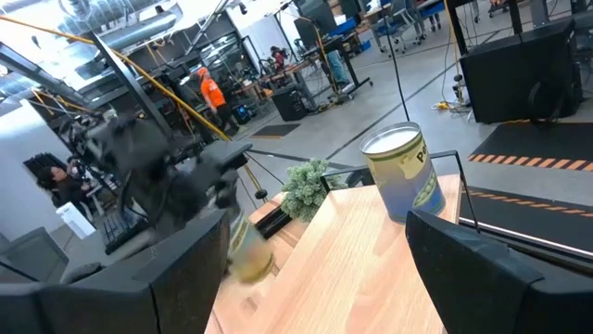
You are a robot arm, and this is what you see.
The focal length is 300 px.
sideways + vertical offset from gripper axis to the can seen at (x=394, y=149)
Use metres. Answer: Go 0.090 m to the right and 0.032 m down.
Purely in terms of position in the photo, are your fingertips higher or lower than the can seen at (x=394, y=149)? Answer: The fingertips are lower in the photo.
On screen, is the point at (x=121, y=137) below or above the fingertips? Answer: In the picture, the point at (x=121, y=137) is above the fingertips.
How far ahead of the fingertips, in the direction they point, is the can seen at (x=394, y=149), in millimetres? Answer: I'd say 194 mm.
